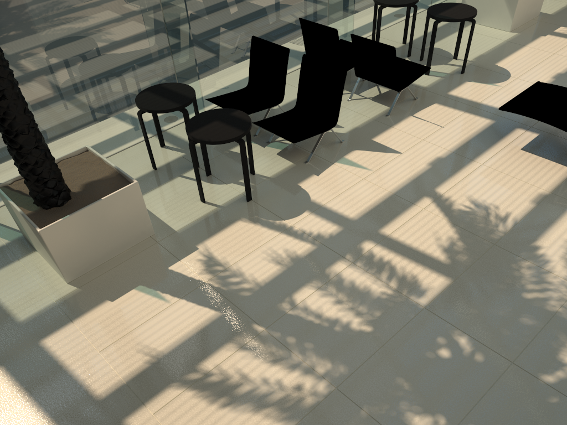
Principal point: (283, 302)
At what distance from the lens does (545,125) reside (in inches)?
240

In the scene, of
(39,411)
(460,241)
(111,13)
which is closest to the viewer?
(39,411)

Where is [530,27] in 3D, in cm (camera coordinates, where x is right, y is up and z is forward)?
(420, 468, 821)

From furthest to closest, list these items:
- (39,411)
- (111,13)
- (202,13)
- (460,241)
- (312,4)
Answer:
1. (312,4)
2. (202,13)
3. (111,13)
4. (460,241)
5. (39,411)

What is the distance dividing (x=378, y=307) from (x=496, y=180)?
2.37 m

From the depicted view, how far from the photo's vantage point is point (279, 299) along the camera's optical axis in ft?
14.2

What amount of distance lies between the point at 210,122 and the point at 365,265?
7.20ft

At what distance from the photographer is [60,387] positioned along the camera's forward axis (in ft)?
12.6

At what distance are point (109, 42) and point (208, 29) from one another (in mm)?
1370

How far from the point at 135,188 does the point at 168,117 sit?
2.28 m

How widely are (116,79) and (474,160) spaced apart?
4306mm

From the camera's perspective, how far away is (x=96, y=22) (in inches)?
204

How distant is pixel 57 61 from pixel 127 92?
0.87 meters

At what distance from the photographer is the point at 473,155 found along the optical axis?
571 centimetres

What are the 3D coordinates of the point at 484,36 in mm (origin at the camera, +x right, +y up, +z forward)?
(3353, 4426, 8043)

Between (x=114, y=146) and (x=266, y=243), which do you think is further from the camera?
(x=114, y=146)

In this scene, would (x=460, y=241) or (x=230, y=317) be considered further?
(x=460, y=241)

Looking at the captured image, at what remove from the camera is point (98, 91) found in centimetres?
558

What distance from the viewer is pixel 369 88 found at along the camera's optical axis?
701cm

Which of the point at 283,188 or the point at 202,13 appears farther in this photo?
the point at 202,13

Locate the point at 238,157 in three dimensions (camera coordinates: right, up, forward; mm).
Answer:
(-555, 1776, 5938)

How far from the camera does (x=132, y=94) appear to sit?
5.89 metres

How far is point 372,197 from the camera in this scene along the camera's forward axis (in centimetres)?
527
